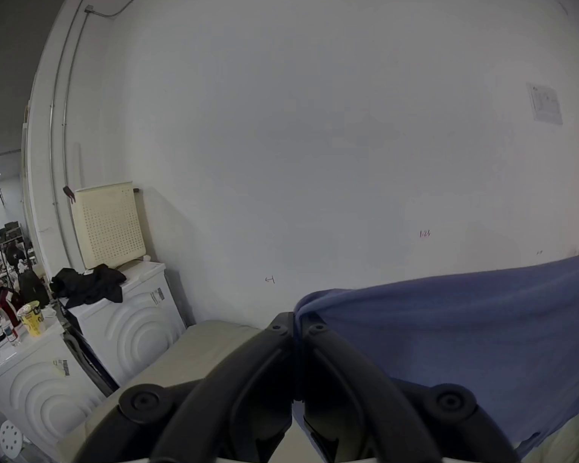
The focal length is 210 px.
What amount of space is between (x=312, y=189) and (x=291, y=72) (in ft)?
1.537

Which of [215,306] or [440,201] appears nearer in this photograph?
[440,201]

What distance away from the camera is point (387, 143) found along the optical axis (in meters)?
0.640

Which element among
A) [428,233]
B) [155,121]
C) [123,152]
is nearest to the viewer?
[428,233]

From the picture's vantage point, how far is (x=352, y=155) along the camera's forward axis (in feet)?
2.277

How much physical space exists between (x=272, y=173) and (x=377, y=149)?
15.86 inches

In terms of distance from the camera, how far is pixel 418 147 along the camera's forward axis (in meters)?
0.604

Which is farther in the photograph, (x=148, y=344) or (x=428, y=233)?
(x=148, y=344)

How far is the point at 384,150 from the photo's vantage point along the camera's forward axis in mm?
650

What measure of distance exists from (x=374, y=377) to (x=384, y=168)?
0.729 metres

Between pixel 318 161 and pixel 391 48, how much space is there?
0.519 m

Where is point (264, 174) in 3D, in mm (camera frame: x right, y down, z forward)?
(-100, -226, 827)

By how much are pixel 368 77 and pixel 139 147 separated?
1.302 meters

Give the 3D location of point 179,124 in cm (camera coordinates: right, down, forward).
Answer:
(-56.5, -53.6, 90.7)

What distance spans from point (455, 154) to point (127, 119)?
181.9 centimetres

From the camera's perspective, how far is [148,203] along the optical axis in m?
1.144

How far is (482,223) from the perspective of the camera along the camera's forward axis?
581mm

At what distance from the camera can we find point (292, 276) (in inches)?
36.00

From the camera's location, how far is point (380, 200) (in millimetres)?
705

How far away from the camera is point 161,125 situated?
95.2 cm

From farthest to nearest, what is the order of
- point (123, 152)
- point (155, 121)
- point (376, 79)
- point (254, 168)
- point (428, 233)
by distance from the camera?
point (123, 152), point (155, 121), point (254, 168), point (428, 233), point (376, 79)

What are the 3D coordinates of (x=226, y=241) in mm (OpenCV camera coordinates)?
(-297, 49, 990)

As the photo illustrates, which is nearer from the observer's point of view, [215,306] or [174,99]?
[174,99]
